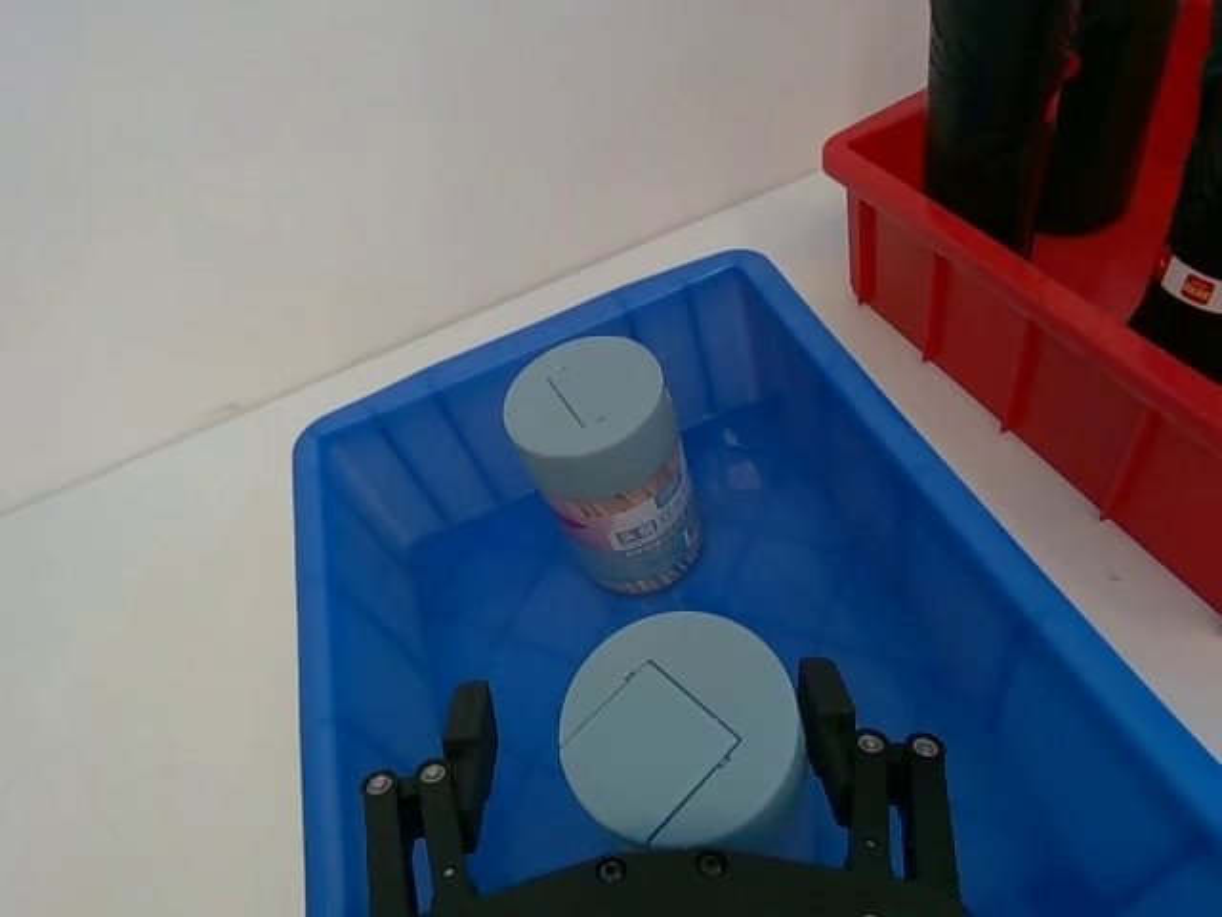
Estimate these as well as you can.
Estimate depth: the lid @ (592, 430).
That's 19.9 cm.

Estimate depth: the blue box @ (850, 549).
That's 24.9 cm.

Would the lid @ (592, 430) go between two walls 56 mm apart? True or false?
True

